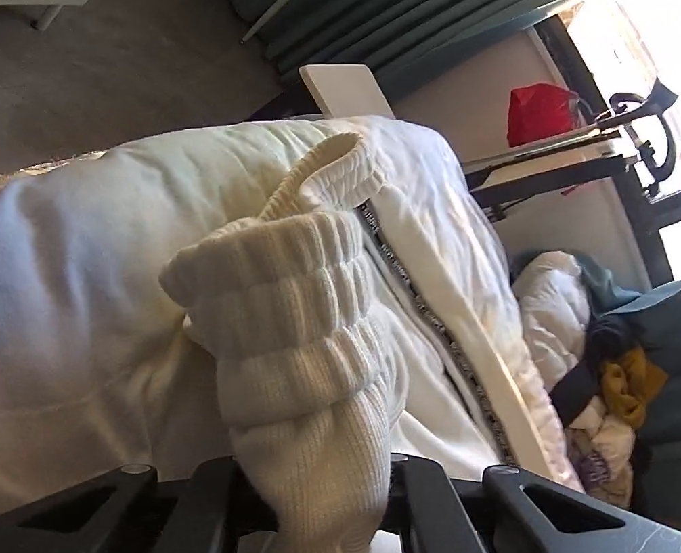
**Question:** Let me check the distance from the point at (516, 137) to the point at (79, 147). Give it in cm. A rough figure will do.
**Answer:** About 120 cm.

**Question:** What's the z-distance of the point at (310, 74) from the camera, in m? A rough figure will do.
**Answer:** About 1.07 m.

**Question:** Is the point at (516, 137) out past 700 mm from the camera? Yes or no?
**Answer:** Yes.

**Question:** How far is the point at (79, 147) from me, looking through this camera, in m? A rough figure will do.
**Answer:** About 1.01 m.

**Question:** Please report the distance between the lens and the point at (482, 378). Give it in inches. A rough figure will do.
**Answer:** About 18 in.

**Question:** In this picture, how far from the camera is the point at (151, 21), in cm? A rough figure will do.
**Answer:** About 135 cm.

